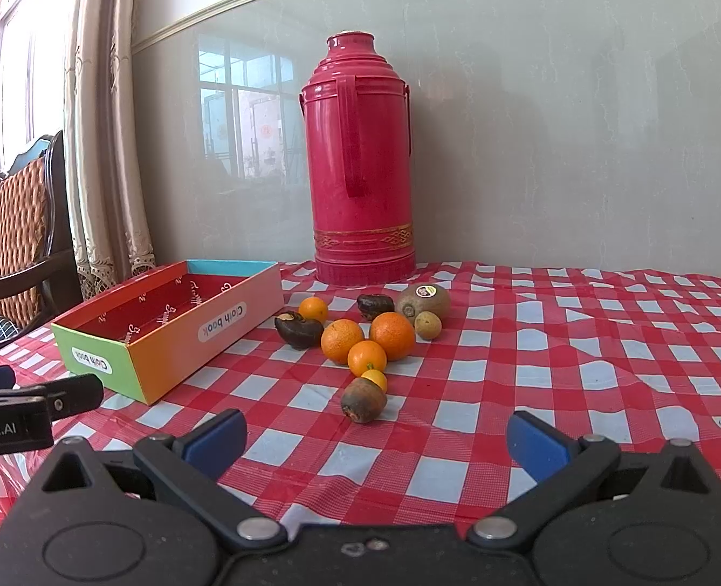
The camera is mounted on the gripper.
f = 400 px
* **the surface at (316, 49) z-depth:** 61.1 cm
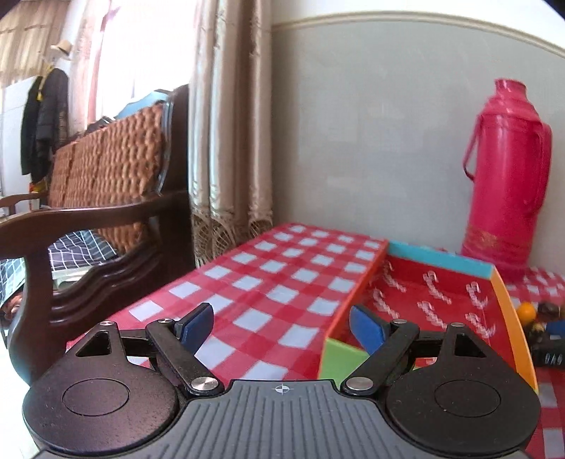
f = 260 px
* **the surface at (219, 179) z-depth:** 57.0 cm
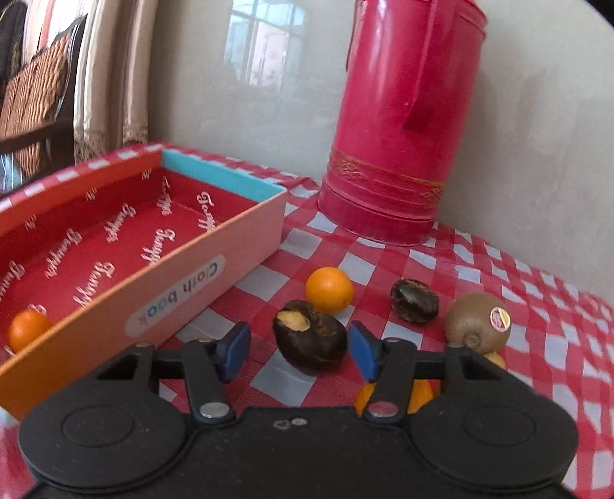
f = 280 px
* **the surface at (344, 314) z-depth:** 20.2 cm
